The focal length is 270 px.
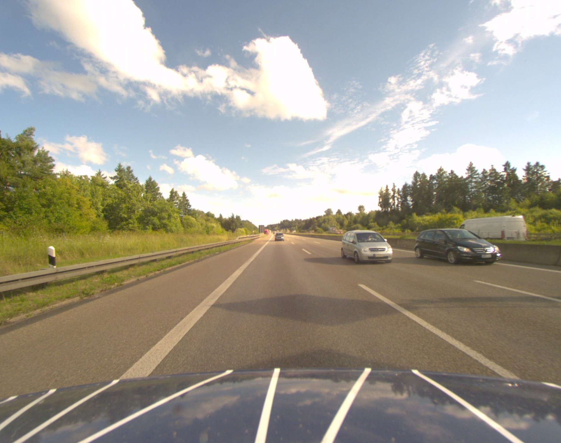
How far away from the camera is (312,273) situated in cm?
1060

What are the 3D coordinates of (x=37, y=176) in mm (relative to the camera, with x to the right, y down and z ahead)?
(-43136, -7779, 47703)

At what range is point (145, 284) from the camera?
369 inches

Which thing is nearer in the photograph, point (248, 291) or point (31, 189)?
point (248, 291)

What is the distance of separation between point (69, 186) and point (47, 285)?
191 feet

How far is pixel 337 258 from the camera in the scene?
15921 mm

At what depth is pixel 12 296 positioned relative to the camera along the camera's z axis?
213 inches

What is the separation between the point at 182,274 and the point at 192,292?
376 cm

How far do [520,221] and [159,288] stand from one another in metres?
25.4

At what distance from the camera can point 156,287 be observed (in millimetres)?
8504

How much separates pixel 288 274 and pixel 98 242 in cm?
1245

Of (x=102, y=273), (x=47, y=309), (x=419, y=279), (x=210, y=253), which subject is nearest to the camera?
(x=47, y=309)

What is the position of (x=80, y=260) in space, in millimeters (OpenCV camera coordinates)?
(-9468, 1881, 12540)

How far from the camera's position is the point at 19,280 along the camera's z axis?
640cm

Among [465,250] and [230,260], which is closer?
[465,250]

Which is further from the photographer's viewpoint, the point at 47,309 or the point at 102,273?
the point at 102,273

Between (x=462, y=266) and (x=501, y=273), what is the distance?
198 cm

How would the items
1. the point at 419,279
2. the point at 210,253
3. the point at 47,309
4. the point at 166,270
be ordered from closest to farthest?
the point at 47,309
the point at 419,279
the point at 166,270
the point at 210,253

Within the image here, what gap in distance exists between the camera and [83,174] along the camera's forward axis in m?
79.4

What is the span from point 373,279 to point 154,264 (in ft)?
31.8

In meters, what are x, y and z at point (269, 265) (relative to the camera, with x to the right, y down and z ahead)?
(-0.56, 2.27, 13.72)

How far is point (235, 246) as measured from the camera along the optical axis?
102 feet

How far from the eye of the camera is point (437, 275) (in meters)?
9.55
